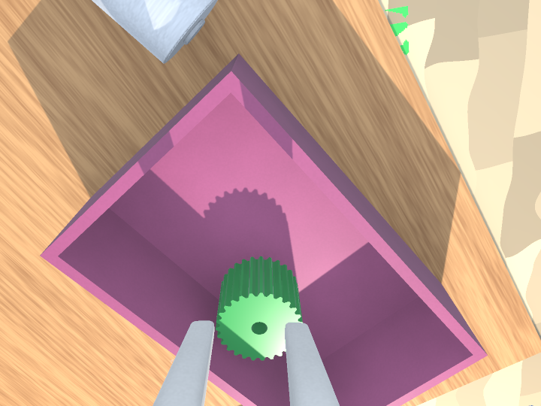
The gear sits 3 cm from the gripper's fingertips.
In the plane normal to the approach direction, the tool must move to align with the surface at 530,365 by 14 cm to the right and 7 cm down.
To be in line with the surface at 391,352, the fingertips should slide 6 cm to the right.
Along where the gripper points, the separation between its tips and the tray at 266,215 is 5 cm.
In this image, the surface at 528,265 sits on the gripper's right.
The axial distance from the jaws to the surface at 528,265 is 6 cm.
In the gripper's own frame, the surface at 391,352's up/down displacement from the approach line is 4 cm down.
